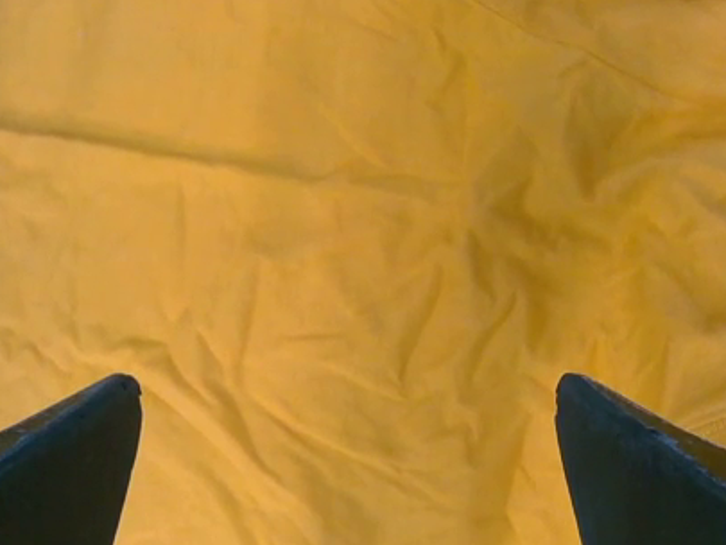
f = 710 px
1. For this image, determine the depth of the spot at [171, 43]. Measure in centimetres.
The estimated depth of the spot at [171, 43] from the camera is 32.7 cm.
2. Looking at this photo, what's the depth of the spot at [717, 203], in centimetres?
In camera coordinates, the spot at [717, 203] has a depth of 25.5 cm.
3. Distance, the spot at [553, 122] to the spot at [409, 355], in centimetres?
The real-world distance between the spot at [553, 122] and the spot at [409, 355] is approximately 11.0 cm.
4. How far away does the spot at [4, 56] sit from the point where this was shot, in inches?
The camera sees the spot at [4, 56] at a depth of 14.1 in.
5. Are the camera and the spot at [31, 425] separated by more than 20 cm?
nope
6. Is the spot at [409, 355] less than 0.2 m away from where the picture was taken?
nope
